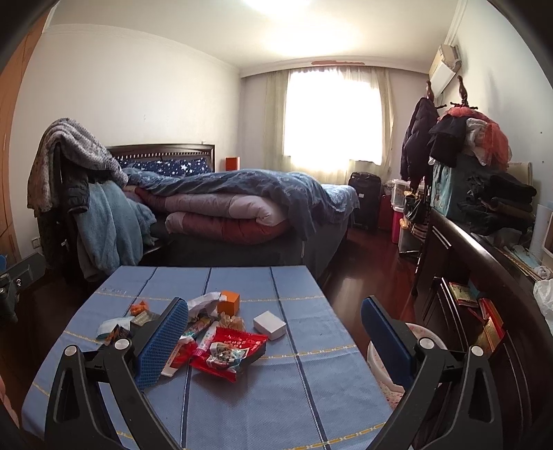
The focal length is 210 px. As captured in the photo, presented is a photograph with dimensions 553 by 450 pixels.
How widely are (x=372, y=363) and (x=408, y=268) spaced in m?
1.690

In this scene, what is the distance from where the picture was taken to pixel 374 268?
168.7 cm

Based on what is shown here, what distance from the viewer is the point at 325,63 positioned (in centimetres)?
238.4

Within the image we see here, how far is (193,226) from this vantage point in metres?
0.800

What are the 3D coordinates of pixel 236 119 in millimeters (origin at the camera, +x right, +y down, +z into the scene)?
(-654, -2106, 3338)

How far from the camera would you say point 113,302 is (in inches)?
14.71

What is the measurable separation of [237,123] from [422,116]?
3127mm

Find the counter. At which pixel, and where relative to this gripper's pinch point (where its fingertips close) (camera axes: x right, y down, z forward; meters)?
(242, 398), offset (-0.042, 0.177, 0.091)

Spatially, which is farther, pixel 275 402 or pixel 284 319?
pixel 284 319

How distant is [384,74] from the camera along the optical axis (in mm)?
2120

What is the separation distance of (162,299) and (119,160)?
207.9cm

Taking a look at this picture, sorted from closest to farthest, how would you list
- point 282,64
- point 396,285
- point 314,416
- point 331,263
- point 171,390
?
point 314,416 < point 171,390 < point 396,285 < point 331,263 < point 282,64

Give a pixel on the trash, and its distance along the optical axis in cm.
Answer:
(228, 350), 25.6 cm

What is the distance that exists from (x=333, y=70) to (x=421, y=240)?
2.810 metres

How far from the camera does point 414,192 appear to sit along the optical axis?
1.590 metres

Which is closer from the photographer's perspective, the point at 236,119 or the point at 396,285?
the point at 396,285

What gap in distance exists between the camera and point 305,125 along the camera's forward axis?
116.88 inches

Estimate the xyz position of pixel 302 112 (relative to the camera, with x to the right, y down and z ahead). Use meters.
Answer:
(0.459, -1.976, 2.914)

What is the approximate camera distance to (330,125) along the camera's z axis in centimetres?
279.7
